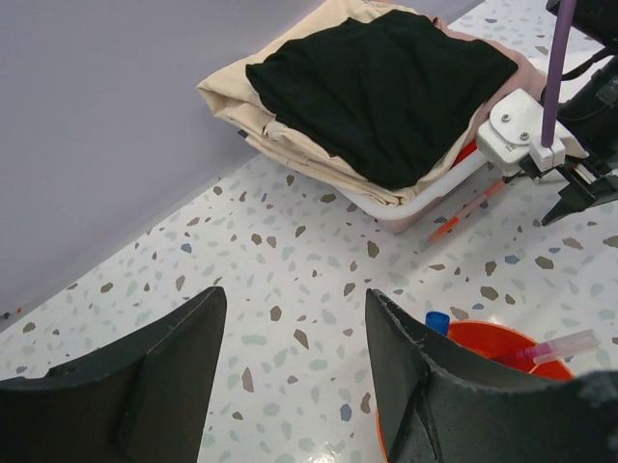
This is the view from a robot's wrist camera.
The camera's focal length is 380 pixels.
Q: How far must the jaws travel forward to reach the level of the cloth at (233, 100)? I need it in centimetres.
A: It's 36.5 centimetres.
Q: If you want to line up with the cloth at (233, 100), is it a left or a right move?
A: The answer is left.
